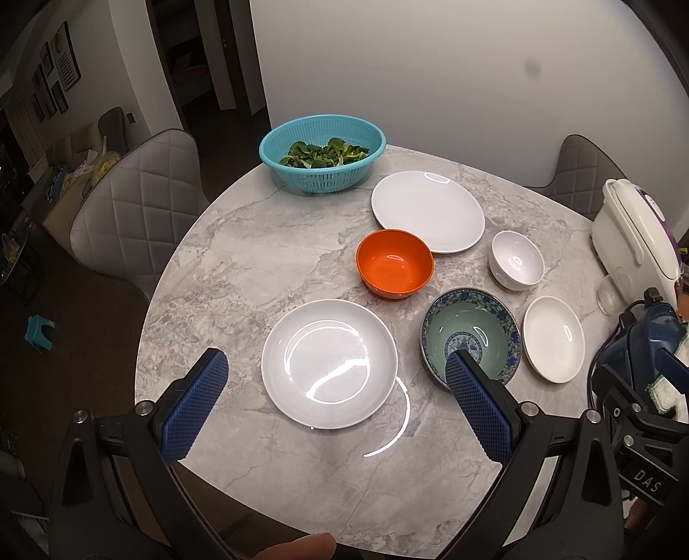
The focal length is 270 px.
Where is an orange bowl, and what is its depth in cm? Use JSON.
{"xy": [393, 261], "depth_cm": 48.4}
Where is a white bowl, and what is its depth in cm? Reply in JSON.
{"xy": [515, 261], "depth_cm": 47.6}
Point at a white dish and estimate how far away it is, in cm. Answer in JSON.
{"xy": [553, 333], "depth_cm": 39.7}
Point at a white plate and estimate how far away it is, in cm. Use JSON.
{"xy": [328, 360], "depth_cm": 39.7}
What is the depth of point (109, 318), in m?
1.307
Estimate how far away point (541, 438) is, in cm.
5.1
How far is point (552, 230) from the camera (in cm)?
55.3
